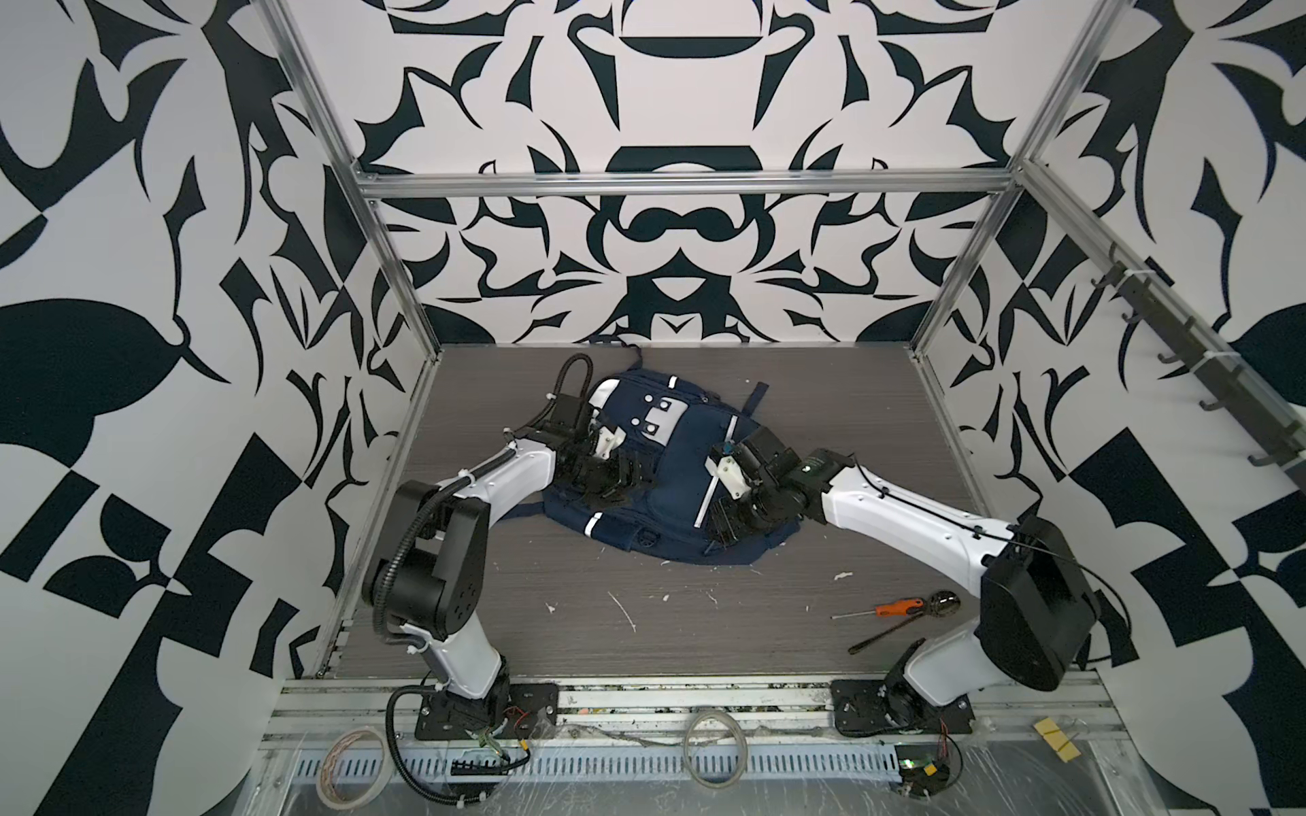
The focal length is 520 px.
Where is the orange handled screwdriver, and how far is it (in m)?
(887, 610), 0.835 m
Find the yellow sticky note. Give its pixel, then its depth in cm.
(1056, 738), 72.1 cm
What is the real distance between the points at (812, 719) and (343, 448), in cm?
90.6
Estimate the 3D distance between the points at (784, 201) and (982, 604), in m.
0.800
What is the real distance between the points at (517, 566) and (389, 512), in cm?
45.0
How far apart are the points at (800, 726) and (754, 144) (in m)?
0.945
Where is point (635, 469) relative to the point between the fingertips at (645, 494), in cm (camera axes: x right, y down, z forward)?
-1.4, -5.3, -7.4
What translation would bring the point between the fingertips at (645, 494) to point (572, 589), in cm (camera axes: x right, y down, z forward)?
-12.5, 16.4, -0.7
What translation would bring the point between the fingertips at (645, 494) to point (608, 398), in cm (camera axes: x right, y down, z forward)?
-7.6, -16.6, 13.5
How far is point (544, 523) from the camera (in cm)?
92.8
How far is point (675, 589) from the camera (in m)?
0.877
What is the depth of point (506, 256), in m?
1.096
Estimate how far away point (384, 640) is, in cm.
44.6
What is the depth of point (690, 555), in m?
0.869
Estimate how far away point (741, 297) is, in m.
1.195
